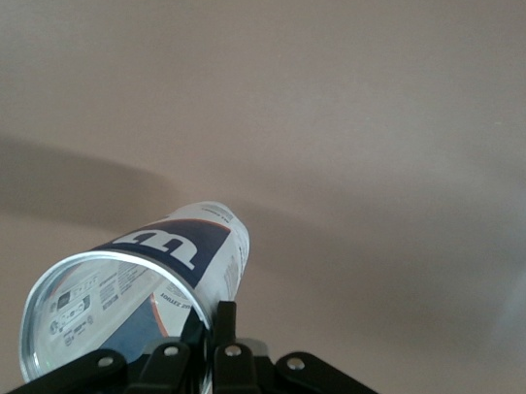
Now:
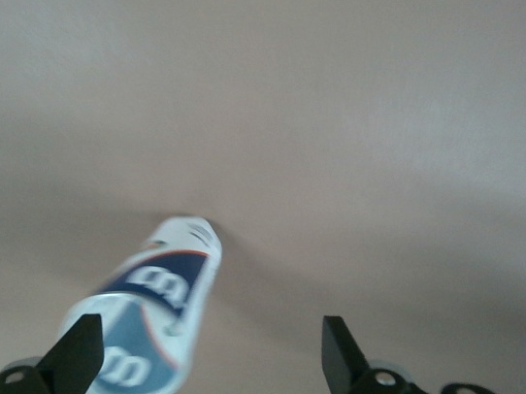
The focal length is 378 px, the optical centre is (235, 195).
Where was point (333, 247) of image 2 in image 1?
[309, 278]
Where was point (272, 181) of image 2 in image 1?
[263, 226]
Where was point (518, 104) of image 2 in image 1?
[453, 165]
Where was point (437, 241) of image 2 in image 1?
[387, 269]
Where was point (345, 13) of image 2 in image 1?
[333, 84]
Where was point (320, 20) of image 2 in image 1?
[313, 90]
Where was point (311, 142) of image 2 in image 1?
[297, 193]
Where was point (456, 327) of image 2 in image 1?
[394, 331]
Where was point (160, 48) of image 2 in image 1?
[167, 104]
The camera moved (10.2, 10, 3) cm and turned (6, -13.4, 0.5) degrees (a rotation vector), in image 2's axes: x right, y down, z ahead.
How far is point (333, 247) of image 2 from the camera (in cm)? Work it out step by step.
In image 1: (309, 278)
Lens distortion: small
Corrected for the turn = (309, 278) rotated by (-6, 13.4, -0.5) degrees = (412, 328)
Parallax in y = 328 − 247 = 81 px
Pixels from centre = 328 − 195 = 133 px
Depth = (focal length × move down − pixels from centre × move ahead) / parallax = (378 × 10 − 133 × 3) / 81 = (3780 − 399) / 81 = 3381 / 81 = 41.7 cm
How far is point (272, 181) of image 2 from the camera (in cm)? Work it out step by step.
In image 1: (263, 226)
Lens distortion: small
Corrected for the turn = (263, 226) rotated by (-6, 13.4, -0.5) degrees = (357, 268)
Parallax in y = 268 − 181 = 87 px
Pixels from centre = 268 − 195 = 73 px
Depth = (focal length × move down − pixels from centre × move ahead) / parallax = (378 × 10 − 73 × 3) / 87 = (3780 − 219) / 87 = 3561 / 87 = 40.9 cm
